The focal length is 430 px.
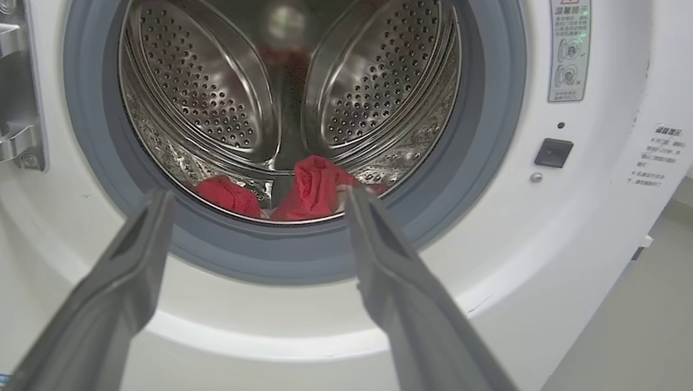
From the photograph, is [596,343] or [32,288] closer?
[32,288]

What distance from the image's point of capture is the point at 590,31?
0.319m

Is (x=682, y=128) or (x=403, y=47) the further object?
(x=403, y=47)

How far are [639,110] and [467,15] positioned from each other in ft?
0.441

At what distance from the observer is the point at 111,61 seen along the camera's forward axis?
30.4cm

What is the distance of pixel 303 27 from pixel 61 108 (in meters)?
0.428

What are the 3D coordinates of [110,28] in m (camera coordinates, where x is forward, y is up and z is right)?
(0.278, 0.118, -0.166)

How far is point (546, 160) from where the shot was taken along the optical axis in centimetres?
37.0

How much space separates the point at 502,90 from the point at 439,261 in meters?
0.163

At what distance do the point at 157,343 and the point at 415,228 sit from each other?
272 millimetres

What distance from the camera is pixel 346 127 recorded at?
2.472 feet

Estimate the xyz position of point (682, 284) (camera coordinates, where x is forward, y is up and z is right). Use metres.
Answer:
(1.177, -0.211, 0.796)

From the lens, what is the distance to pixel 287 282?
1.350 feet

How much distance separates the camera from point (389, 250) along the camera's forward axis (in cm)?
8.6

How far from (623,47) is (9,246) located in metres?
0.502

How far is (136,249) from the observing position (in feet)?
0.275

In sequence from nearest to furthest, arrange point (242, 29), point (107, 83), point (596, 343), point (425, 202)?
point (107, 83), point (425, 202), point (242, 29), point (596, 343)

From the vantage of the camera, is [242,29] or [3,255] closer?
[3,255]

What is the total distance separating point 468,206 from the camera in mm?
388

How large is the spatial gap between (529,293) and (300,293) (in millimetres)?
203

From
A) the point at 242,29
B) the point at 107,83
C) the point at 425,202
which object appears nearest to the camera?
the point at 107,83

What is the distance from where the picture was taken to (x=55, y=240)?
35.8cm

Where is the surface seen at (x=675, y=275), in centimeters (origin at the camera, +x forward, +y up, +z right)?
(120.6, -19.5, 80.1)
